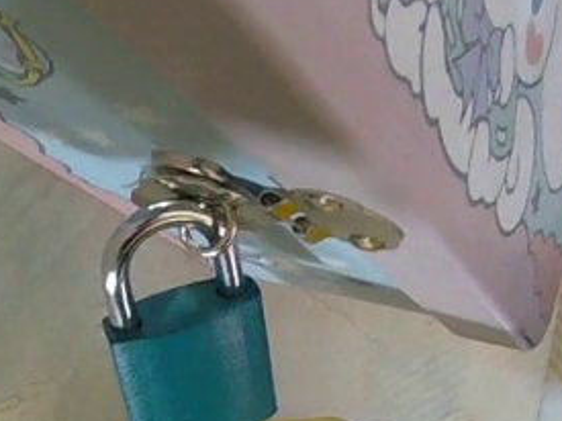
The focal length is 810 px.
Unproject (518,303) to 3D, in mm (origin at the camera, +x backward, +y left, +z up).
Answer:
(-149, -41, -16)

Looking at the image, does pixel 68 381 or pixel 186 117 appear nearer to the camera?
pixel 186 117

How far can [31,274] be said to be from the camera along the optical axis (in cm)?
14.5

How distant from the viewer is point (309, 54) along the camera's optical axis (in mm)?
78

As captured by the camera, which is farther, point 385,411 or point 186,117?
point 385,411

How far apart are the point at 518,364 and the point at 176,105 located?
44.6cm

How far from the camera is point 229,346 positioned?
122 millimetres

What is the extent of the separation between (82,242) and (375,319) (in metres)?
0.160

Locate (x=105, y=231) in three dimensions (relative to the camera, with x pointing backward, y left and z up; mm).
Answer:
(-161, 36, -4)

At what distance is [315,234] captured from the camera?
4.83 inches

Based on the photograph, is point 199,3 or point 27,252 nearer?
point 199,3

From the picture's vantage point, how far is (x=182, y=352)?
0.119 meters

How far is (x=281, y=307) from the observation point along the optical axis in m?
0.232

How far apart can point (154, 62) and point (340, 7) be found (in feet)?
0.063

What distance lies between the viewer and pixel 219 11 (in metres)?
0.070

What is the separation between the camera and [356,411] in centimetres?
29.1

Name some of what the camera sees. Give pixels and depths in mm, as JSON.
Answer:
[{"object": "padlock", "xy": [193, 356], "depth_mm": 119}]

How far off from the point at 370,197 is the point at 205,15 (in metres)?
0.041
